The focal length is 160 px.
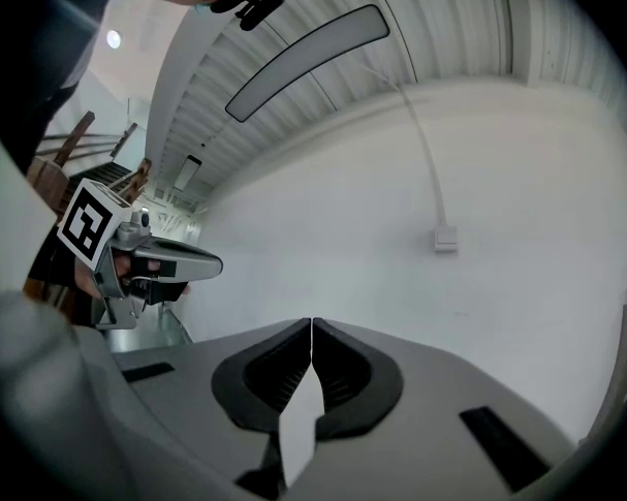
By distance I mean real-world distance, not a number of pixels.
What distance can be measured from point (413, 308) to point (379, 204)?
477 millimetres

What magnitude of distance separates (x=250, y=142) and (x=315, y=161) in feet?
4.08

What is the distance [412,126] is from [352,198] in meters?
0.59

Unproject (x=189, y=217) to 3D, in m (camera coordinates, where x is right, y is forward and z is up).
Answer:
(-3.440, 3.624, 0.893)

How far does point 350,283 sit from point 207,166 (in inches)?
116.30

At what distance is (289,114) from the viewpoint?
1260 millimetres

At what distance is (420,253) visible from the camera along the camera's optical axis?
0.54 meters

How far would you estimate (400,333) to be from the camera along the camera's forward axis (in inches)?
19.89

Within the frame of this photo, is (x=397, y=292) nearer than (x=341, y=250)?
Yes

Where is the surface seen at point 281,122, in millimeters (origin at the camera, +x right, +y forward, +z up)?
(-345, 1369, 1370)

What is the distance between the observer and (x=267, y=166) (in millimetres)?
1537

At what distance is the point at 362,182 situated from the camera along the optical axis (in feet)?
2.56

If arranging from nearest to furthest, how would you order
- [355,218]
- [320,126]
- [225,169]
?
[355,218], [320,126], [225,169]

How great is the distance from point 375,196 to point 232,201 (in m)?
1.79

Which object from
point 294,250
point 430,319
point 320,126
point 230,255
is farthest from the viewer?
point 230,255

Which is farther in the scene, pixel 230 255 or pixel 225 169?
pixel 225 169

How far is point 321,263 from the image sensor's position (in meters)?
0.80

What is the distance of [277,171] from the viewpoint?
135.7cm

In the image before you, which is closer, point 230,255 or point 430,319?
point 430,319

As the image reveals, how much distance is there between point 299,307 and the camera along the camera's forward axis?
2.653ft

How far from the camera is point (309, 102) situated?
1117 millimetres

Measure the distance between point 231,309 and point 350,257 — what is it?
108.6 centimetres

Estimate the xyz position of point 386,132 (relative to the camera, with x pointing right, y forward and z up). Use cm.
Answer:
(44.7, 76.0, 71.3)
